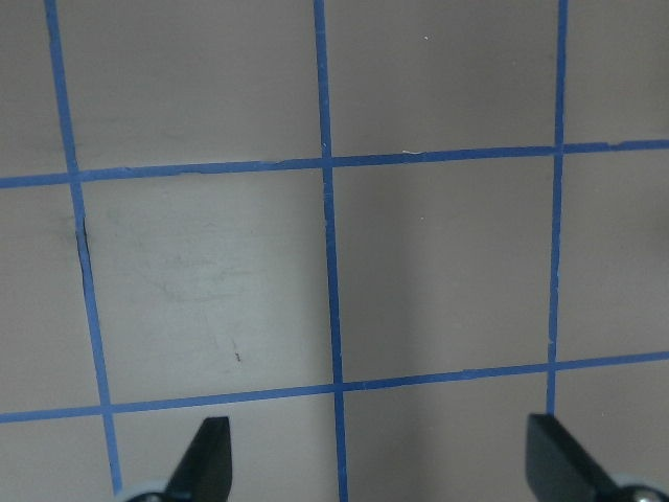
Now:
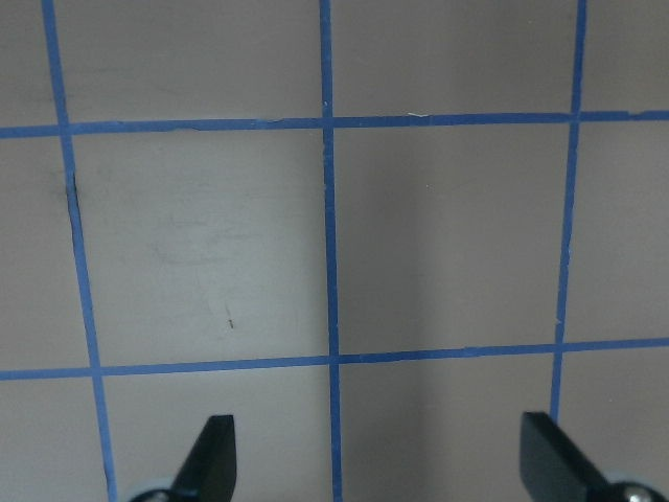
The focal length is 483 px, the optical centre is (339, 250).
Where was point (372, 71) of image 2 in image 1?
[367, 113]
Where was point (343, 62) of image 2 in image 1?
[339, 105]
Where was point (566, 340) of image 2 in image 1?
[558, 359]
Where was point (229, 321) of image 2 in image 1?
[236, 355]
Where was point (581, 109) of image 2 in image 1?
[564, 142]
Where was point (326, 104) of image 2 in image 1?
[325, 145]
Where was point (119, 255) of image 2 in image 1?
[128, 295]
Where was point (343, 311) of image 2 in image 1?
[346, 340]
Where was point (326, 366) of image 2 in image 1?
[331, 394]
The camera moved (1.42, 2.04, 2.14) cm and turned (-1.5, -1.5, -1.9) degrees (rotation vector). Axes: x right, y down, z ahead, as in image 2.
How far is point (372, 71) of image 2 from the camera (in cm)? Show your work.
Same point in image 1: (367, 113)
Lens distortion: small
Corrected for the turn = (367, 113) rotated by (1.5, 1.5, 1.9) degrees = (385, 100)
Shift in y = 100 − 71 = 29 px
Pixels from centre = 100 − 250 = -150 px
Depth = (focal length × move down − pixels from centre × move ahead) ÷ shift = (483 × 2.04 − (-150) × 2.14) ÷ 29 = (985.32 − (-321)) ÷ 29 = 1306.32 ÷ 29 = 45.0 cm
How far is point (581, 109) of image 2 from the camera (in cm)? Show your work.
Same point in image 1: (564, 142)
Lens distortion: small
Corrected for the turn = (564, 142) rotated by (1.5, 1.5, 1.9) degrees = (585, 135)
Shift in y = 135 − 109 = 26 px
Pixels from centre = 135 − 250 = -115 px
Depth = (focal length × move down − pixels from centre × move ahead) ÷ shift = (483 × 2.04 − (-115) × 2.14) ÷ 26 = (985.32 − (-246.1)) ÷ 26 = 1231.42 ÷ 26 = 47.4 cm
